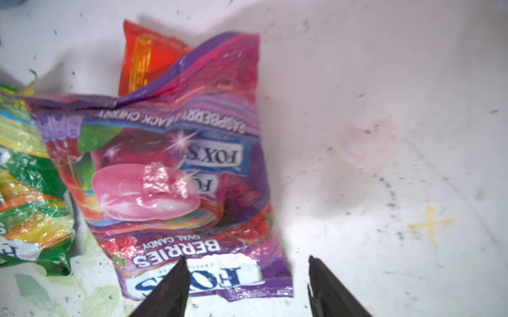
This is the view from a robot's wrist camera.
A person stands in front of the camera, facing it. Which of their hands, left or right, is nearer to the purple snack bag at pixel (x=156, y=154)?
A: right
B: left
Answer: A
When the red-orange packet at pixel (x=152, y=51) is dragged toward the photo's centre, which side of it leads, right or left?
A: right
B: left
Answer: A
If I widen the canvas only on the side where the red-orange packet at pixel (x=152, y=51) lies relative to the gripper, do I extend the right or left edge?
A: right
B: left
Answer: B
